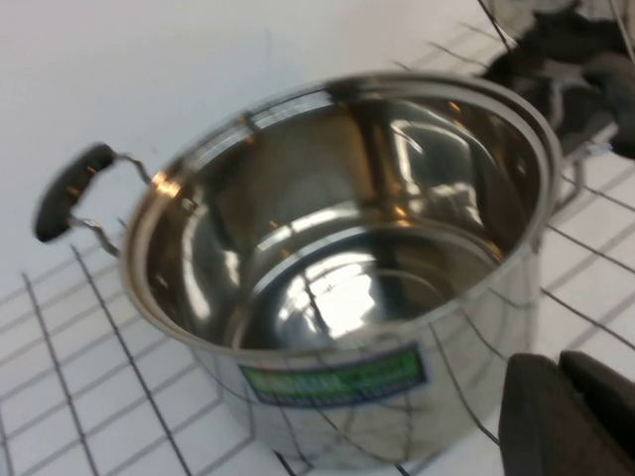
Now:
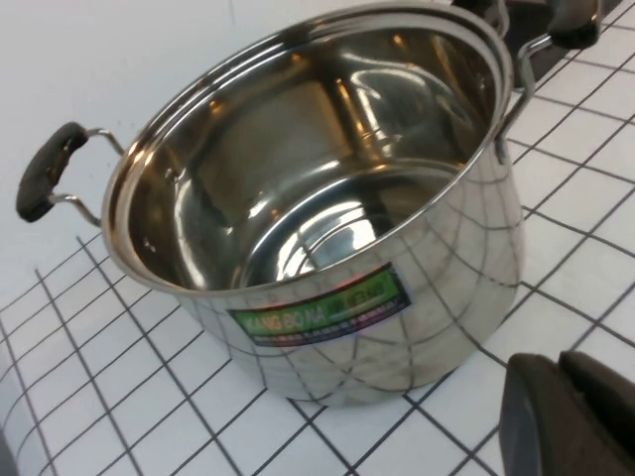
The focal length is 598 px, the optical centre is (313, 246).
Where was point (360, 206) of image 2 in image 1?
[374, 260]
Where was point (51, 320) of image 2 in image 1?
[35, 331]
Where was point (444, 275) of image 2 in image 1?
[463, 359]
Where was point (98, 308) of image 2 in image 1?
[87, 326]
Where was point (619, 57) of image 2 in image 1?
out of view
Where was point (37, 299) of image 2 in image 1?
[21, 306]
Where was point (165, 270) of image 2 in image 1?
[173, 307]
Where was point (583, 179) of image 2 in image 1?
[601, 269]
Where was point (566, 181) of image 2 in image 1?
[583, 268]
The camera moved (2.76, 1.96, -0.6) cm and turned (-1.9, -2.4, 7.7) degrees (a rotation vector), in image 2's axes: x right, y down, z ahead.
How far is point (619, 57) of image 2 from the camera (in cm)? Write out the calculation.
Match in image 1: out of view, so can't triangulate
Depth ≈ 46.4 cm
